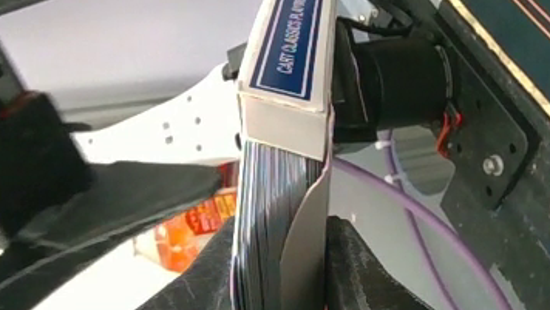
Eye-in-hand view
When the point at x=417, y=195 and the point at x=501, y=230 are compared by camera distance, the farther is the point at x=417, y=195.
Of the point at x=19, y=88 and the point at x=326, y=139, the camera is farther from the point at x=19, y=88.
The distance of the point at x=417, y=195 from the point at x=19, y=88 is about 345 mm.
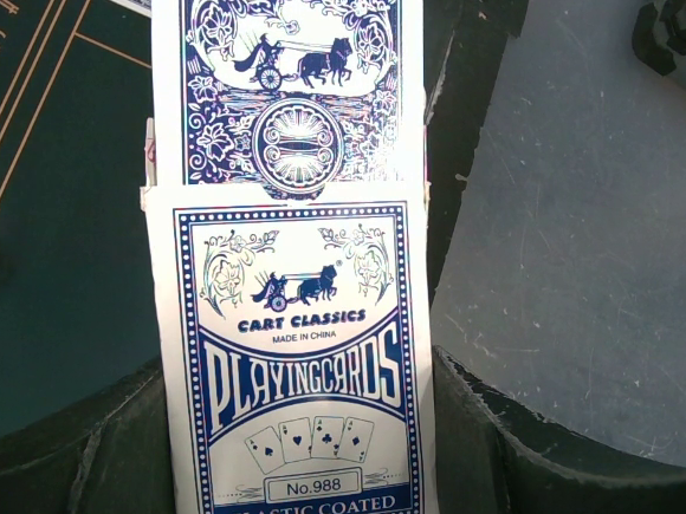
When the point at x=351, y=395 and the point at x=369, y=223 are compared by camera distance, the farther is the point at x=369, y=223.
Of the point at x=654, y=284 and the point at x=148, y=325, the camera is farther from the point at x=654, y=284.
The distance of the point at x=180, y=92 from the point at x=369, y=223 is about 51 mm.
